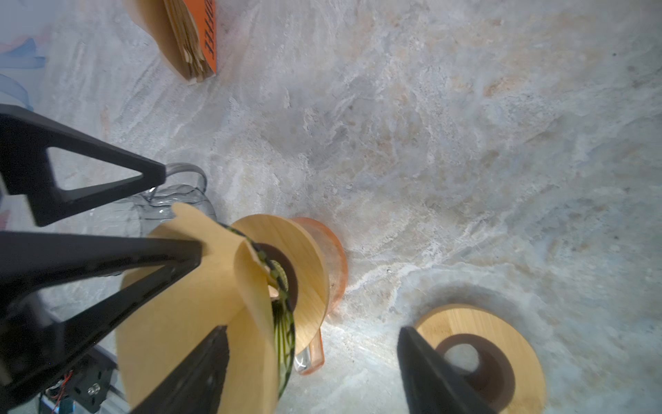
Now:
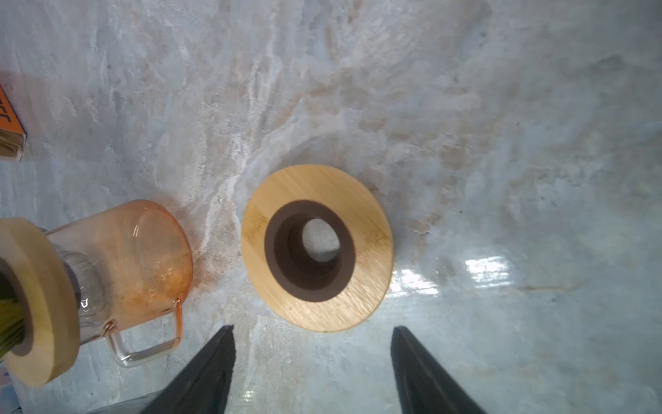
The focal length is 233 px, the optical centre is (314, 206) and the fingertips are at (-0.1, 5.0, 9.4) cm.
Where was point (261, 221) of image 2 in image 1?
[445, 330]
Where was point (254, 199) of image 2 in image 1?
[449, 313]
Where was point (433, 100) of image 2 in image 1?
[599, 337]
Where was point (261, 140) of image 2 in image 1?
[455, 262]
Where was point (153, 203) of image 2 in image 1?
[332, 234]
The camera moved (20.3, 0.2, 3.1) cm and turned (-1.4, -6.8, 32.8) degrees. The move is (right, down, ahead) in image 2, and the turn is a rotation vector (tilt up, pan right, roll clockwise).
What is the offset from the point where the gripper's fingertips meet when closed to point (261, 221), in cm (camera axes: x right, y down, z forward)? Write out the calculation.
Match in image 1: (445, 330)
Lens distortion: small
Corrected for the turn = (445, 330) rotated by (1.4, 6.8, -32.8) degrees = (532, 228)
Shift in x = 532 - 261 = 271 px
Pixels from centre = 532 - 314 = 218 px
Depth = (focal length · move right - pixels from centre · move ahead) / shift = (233 · 20.3 - 218 · 3.1) / 271 = (4729.9 - 675.8) / 271 = 4054.1 / 271 = 15.0 cm
Right of the camera = (x - centre x) · depth / focal length = (261 - 314) · 15.0 / 233 = -3.4 cm
Down from the camera = (y - centre y) · depth / focal length = (221 - 206) · 15.0 / 233 = 1.0 cm
Offset = (right, down, depth) - fingertips = (-3.4, 1.0, 15.0) - (-0.1, 5.0, 9.4) = (-3.3, -4.0, 5.6) cm
Between the fingers? no
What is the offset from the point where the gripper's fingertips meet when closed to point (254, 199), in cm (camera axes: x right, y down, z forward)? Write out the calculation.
Match in image 1: (449, 313)
Lens distortion: small
Corrected for the turn = (449, 313) rotated by (1.4, 6.8, -32.8) degrees = (526, 210)
Shift in x = 526 - 254 = 272 px
Pixels from centre = 526 - 314 = 212 px
Depth = (focal length · move right - pixels from centre · move ahead) / shift = (233 · 20.3 - 212 · 3.1) / 272 = (4729.9 - 657.2) / 272 = 4072.7 / 272 = 15.0 cm
Right of the camera = (x - centre x) · depth / focal length = (254 - 314) · 15.0 / 233 = -3.9 cm
Down from the camera = (y - centre y) · depth / focal length = (199 - 206) · 15.0 / 233 = -0.5 cm
Offset = (right, down, depth) - fingertips = (-3.9, -0.5, 15.0) - (-0.1, 5.0, 9.4) = (-3.8, -5.5, 5.6) cm
Between the fingers? no
